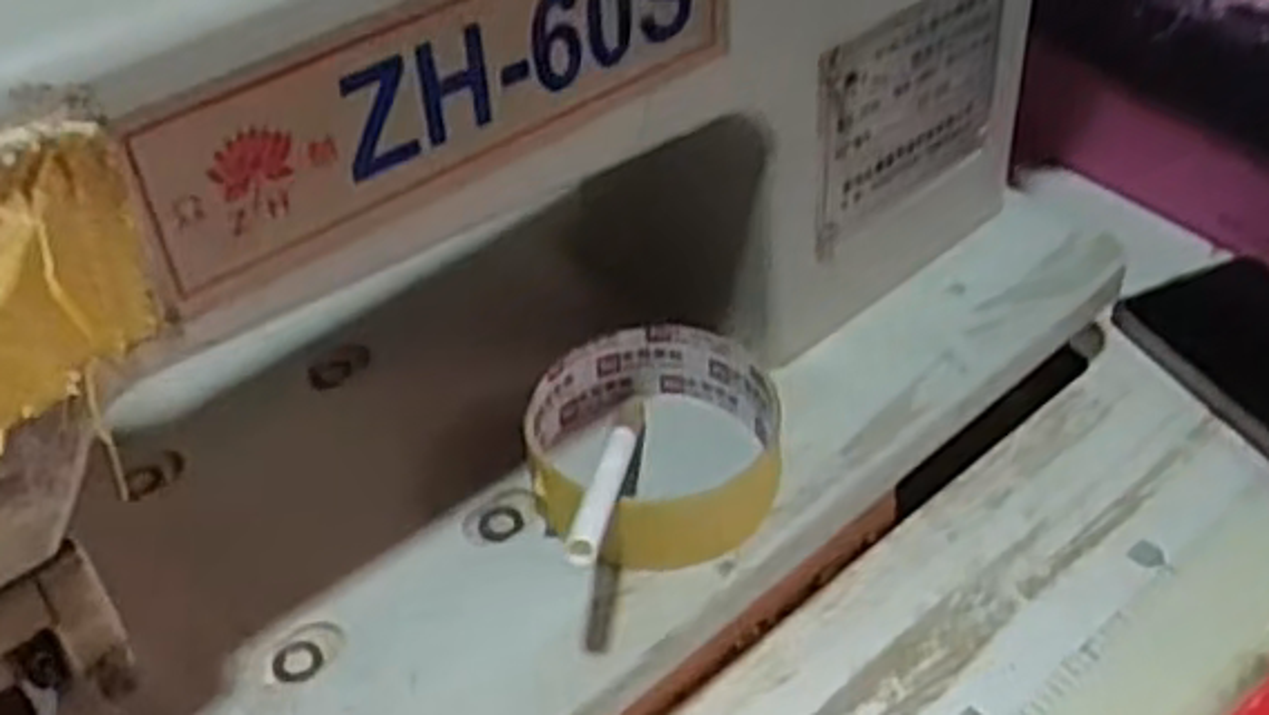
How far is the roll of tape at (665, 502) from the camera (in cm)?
40.3
